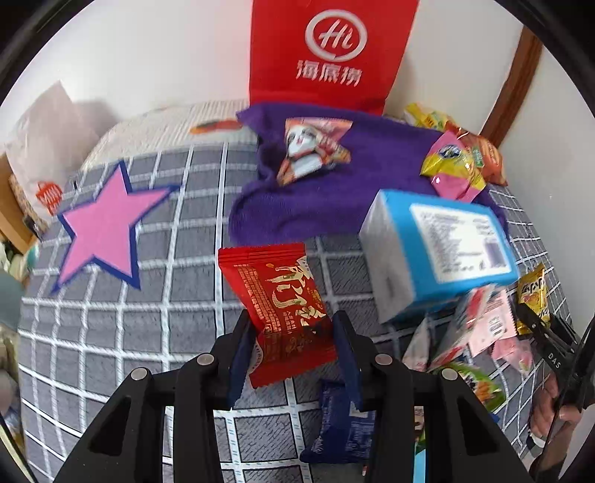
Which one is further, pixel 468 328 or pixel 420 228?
pixel 420 228

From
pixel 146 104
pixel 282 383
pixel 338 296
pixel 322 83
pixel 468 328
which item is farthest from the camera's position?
pixel 146 104

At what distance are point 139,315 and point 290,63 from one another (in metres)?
0.35

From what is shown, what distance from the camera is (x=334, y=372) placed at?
5.64 inches

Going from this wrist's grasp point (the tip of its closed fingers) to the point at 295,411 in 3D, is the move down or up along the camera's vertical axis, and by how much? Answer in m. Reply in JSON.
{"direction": "down", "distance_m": 0.066}

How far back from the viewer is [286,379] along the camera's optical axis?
13.8 cm

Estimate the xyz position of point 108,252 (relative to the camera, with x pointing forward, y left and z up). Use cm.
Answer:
(16.5, 17.7, 0.5)

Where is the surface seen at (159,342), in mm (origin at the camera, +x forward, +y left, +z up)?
(136, 96, -61)

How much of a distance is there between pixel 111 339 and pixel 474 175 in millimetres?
450

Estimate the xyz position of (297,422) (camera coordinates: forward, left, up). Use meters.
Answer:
(0.121, -0.003, -0.107)

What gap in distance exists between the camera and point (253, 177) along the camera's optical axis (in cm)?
22.9

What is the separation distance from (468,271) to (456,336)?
5.1cm

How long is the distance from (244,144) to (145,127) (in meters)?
0.21

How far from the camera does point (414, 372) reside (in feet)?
0.23

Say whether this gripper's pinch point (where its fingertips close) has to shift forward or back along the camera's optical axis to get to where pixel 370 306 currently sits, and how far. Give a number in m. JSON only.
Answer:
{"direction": "forward", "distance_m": 0.042}

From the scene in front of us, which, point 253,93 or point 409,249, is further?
point 253,93

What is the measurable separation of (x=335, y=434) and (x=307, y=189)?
8.30 inches

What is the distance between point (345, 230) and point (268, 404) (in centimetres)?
15.3

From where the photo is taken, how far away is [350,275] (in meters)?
0.18

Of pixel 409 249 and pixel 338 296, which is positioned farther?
pixel 338 296

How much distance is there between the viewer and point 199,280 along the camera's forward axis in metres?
0.17

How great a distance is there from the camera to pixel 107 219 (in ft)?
0.60

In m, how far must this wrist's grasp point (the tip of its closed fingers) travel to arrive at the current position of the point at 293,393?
0.06

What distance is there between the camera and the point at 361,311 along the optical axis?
0.17 metres

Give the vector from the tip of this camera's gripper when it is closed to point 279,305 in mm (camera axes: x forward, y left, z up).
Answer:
(-20, 7, 11)

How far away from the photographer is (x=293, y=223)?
0.599ft

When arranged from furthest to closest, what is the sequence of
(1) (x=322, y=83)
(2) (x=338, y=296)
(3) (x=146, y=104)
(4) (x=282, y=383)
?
1. (3) (x=146, y=104)
2. (1) (x=322, y=83)
3. (2) (x=338, y=296)
4. (4) (x=282, y=383)
